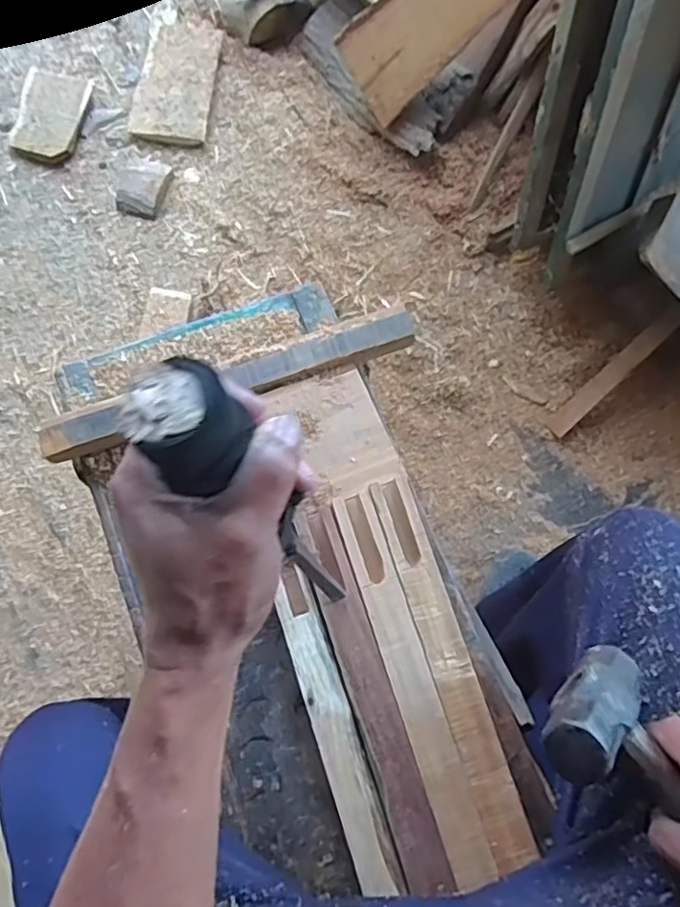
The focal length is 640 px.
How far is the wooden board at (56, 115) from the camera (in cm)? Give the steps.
Edge pixels: (62, 74), (37, 161)
Actual size ≈ 16.1 cm
Size in pixels = √((62 − 37)² + (161 − 74)²) = 91 px
Depth = focal length × actual size / size in pixels = 640 × 16.1 / 91 = 113.2 cm
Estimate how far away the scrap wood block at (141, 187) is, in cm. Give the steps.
Edge pixels: (115, 182), (171, 182)
Actual size ≈ 9.7 cm
Size in pixels = 171 − 115 = 56 px
Depth = focal length × actual size / size in pixels = 640 × 9.7 / 56 = 110.9 cm
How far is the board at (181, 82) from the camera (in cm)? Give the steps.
Edge pixels: (187, 20), (165, 145)
Actual size ≈ 23.1 cm
Size in pixels = √((187 − 165)² + (145 − 20)²) = 127 px
Depth = focal length × actual size / size in pixels = 640 × 23.1 / 127 = 116.4 cm
